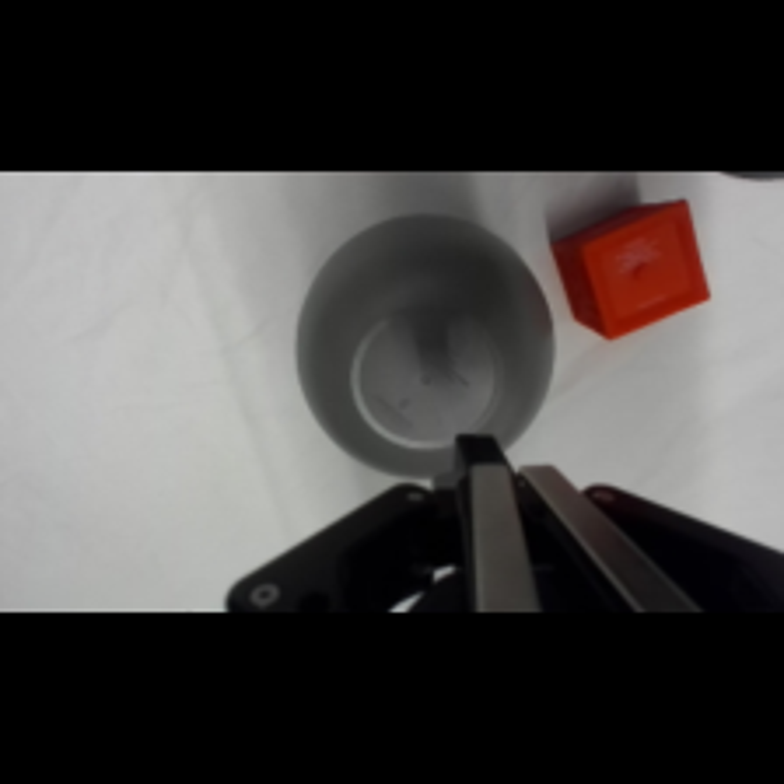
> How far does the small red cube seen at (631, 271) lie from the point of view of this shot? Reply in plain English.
Along the camera's viewing axis, the small red cube seen at (631, 271) is 22.1 centimeters out.
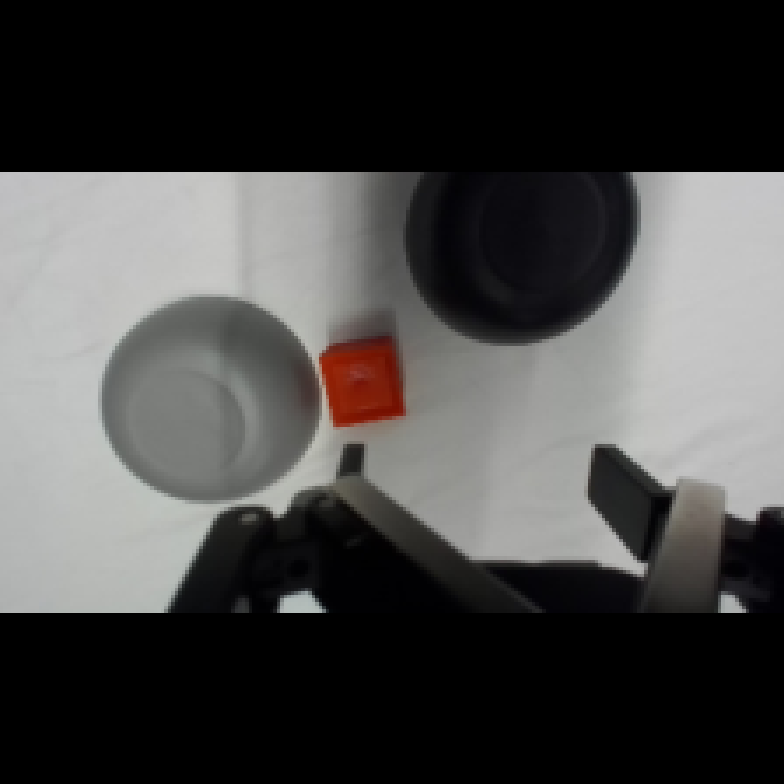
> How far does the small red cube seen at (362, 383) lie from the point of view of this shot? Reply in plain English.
Along the camera's viewing axis, the small red cube seen at (362, 383) is 30.9 centimeters out.
